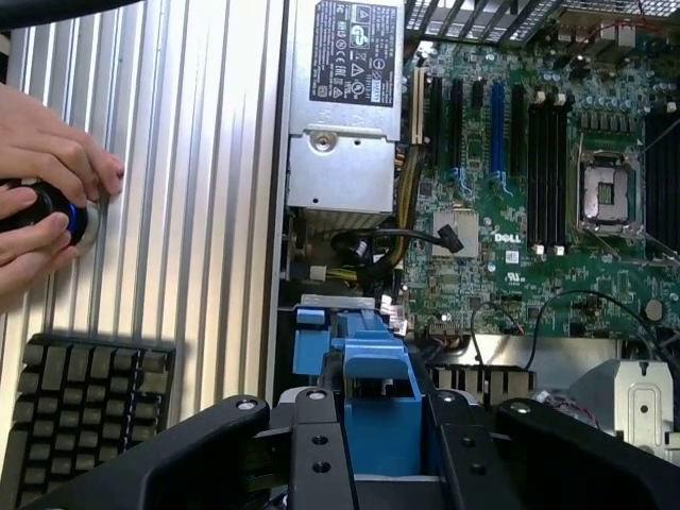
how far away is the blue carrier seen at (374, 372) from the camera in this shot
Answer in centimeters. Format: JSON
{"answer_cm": 12.0}
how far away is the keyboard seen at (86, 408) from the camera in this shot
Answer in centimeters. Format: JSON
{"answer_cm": 35.2}
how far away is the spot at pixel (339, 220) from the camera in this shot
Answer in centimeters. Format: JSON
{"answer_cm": 28.1}
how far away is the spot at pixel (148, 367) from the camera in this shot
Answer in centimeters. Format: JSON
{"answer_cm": 36.3}
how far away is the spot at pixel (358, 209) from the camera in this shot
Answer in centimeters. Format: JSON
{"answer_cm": 24.7}
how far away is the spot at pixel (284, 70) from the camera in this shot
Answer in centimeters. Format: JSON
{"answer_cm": 24.8}
